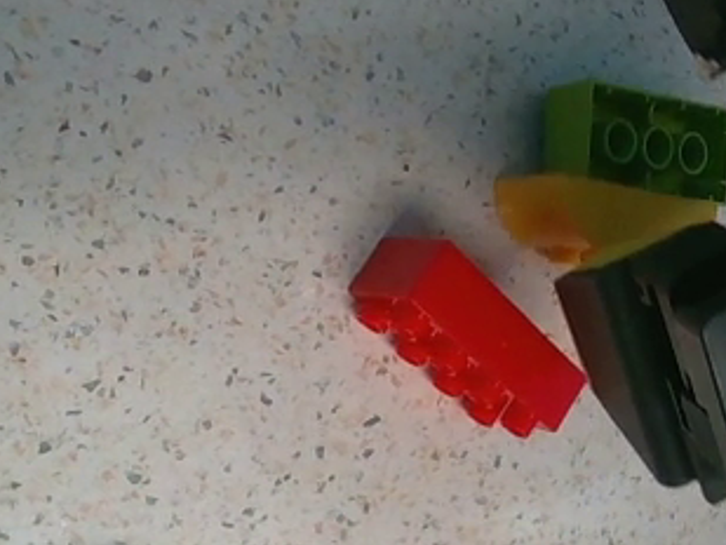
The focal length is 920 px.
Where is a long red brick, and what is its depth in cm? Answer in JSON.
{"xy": [464, 334], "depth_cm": 23.5}
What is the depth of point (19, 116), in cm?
20.5
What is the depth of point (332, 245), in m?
0.249
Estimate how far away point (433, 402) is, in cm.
27.0
